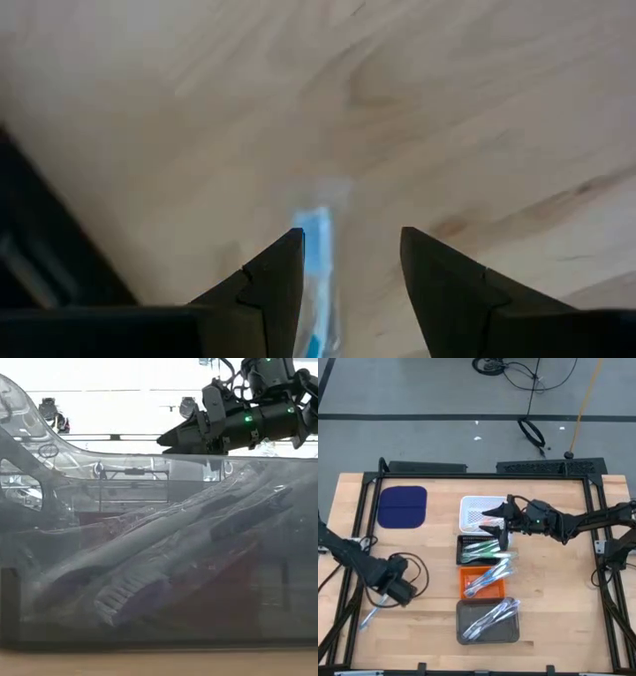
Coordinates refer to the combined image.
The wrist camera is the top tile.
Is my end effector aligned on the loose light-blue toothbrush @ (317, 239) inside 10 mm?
No.
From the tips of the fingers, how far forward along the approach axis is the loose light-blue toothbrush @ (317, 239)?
It's 1.5 in.
